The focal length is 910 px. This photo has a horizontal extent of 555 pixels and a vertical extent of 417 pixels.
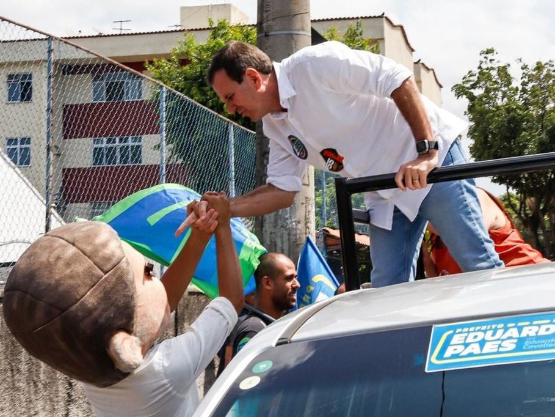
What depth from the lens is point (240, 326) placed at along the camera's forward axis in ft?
15.9

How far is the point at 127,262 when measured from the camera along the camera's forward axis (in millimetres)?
2410

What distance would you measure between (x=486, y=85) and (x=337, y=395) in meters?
23.4

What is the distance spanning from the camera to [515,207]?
2387cm

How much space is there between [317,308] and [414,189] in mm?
952

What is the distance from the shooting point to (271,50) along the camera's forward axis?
615 centimetres

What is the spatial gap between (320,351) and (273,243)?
4514 mm

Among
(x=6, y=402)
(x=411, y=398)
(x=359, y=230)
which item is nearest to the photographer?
(x=411, y=398)

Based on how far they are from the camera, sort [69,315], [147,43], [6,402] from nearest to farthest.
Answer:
[69,315] → [6,402] → [147,43]

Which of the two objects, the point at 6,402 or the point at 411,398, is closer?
the point at 411,398

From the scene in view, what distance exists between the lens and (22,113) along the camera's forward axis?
268 inches

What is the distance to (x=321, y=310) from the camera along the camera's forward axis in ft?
7.60

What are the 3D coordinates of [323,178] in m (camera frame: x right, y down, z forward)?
(0.55, -0.36, 11.08)

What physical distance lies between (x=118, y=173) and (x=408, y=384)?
7411mm

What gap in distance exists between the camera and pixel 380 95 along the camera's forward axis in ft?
12.1

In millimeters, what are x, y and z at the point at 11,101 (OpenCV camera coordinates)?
(-2169, -870, 7466)

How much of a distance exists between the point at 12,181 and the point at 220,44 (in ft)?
59.8

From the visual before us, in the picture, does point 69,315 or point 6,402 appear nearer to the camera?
point 69,315

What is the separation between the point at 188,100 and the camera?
7992mm

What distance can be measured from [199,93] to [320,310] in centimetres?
2034

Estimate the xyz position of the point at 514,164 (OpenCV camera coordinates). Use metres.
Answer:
(0.77, -0.14, 2.96)

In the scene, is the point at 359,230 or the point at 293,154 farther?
the point at 359,230

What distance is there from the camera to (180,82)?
23.2 metres
